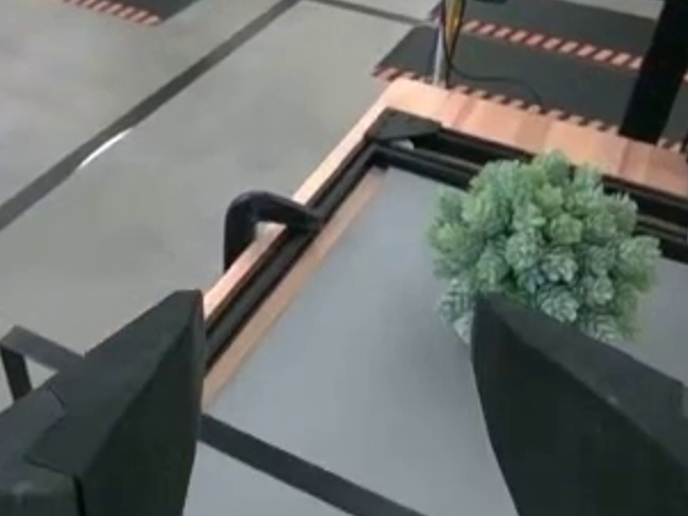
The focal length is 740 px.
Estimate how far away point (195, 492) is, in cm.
44.3
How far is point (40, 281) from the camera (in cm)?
173.8
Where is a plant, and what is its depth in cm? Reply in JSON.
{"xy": [533, 243], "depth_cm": 44.4}
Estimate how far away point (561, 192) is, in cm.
47.1
